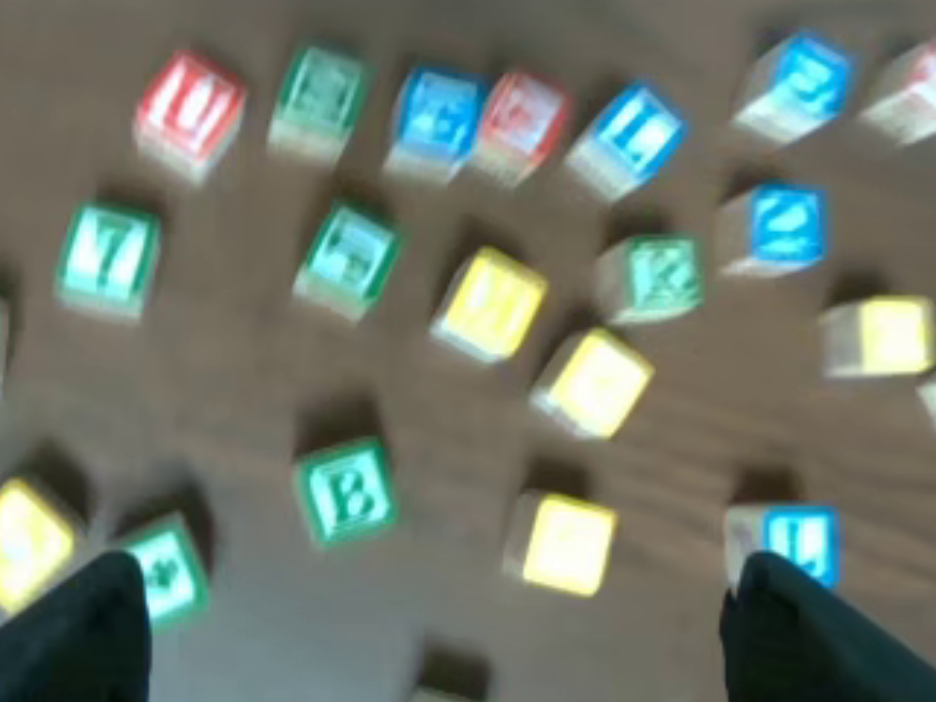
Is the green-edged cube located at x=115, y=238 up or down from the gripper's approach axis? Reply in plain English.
Shift down.
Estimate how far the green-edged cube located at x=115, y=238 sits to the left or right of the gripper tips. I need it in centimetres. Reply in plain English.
Maybe 11.2 cm left.
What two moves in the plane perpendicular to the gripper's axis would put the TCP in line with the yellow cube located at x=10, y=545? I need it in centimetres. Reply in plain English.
Go 13.9 cm left and 14.7 cm down.
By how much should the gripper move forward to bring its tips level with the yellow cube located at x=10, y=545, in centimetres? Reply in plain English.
Roughly 17.1 cm ahead of the tips.
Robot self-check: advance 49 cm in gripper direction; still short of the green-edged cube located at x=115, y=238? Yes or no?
no
